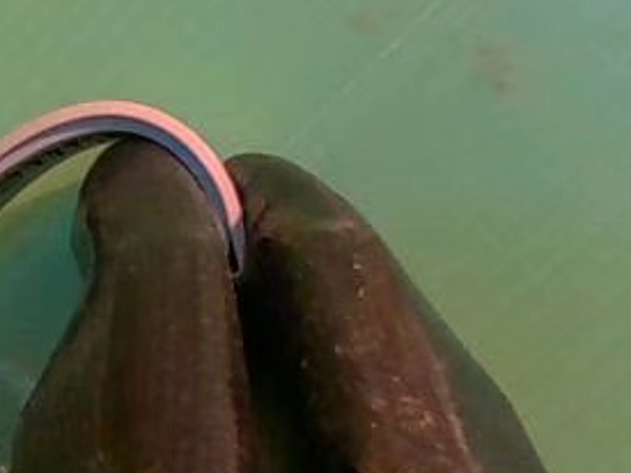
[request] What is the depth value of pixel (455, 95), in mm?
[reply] Roughly 108 mm.
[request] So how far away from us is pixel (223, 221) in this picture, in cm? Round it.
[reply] Somewhere near 8 cm.
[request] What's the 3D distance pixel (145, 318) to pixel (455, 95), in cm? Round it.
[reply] About 5 cm apart.
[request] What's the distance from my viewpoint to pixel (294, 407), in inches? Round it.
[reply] 3 in.
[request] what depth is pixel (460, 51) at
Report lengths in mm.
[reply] Approximately 108 mm.
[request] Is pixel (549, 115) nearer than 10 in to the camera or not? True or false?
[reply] true
